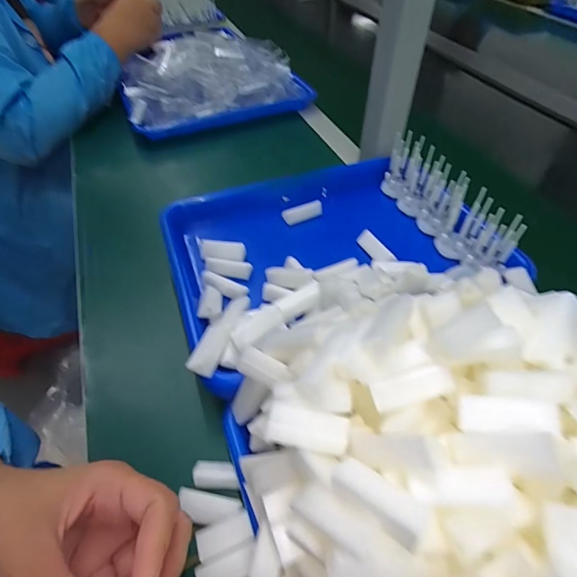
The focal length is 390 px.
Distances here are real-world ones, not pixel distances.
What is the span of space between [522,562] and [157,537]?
0.553 feet

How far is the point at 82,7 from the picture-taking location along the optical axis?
93.8cm

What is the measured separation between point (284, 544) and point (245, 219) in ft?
1.139

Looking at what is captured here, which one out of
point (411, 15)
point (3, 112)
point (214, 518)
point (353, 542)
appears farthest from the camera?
point (3, 112)

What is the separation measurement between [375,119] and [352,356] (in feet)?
1.363

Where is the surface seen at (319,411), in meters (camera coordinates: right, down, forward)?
(0.017, 0.069, 0.218)

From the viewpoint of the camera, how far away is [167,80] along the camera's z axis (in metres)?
0.686

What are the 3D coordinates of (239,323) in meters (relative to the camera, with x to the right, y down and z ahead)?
(-0.041, 0.029, 0.326)

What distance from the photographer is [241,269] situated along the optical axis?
392 millimetres

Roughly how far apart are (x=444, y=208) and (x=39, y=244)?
0.798 m

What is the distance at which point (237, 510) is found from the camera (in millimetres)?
273

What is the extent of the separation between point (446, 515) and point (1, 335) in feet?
4.120

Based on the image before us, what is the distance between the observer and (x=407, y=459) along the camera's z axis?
19.3cm

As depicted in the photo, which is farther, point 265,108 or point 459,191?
point 265,108

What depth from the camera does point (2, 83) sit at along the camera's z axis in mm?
586

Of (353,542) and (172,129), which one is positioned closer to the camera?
(353,542)

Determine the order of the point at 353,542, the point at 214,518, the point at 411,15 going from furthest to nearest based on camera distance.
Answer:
the point at 411,15, the point at 214,518, the point at 353,542

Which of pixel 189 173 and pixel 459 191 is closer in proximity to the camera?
pixel 459 191

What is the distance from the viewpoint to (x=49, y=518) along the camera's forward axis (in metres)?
0.195

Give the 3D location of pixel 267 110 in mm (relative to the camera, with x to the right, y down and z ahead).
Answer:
(-40, -332, 716)

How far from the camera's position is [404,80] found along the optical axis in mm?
466

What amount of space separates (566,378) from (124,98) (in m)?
0.756

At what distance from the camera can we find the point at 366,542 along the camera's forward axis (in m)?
0.176
